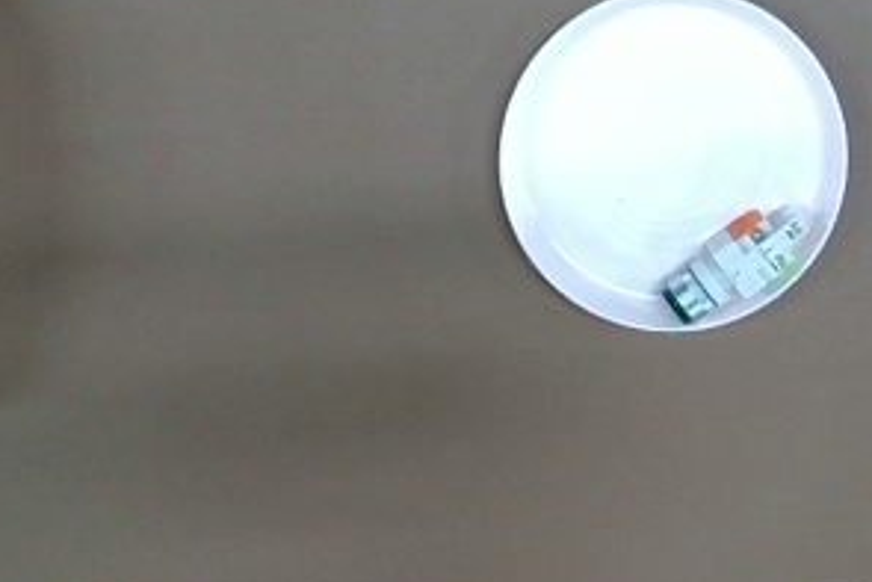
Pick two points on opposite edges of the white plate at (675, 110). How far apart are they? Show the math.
Physical size: about 18.4 cm
Edges: (501, 159), (846, 159)
Apparent size = 846 - 501 = 345 px
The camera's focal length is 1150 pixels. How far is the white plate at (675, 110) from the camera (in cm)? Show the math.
Distance from the camera = focal length * physical size / apparent size = 1150 * 18.4 / 345 = 61.3 cm
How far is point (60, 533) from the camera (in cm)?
66.6
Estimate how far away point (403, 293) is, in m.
0.641
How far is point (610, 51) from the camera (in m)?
0.613
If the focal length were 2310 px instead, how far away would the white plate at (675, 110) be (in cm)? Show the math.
Distance from the camera = focal length * physical size / apparent size = 2310 * 18.4 / 345 = 123.2 cm
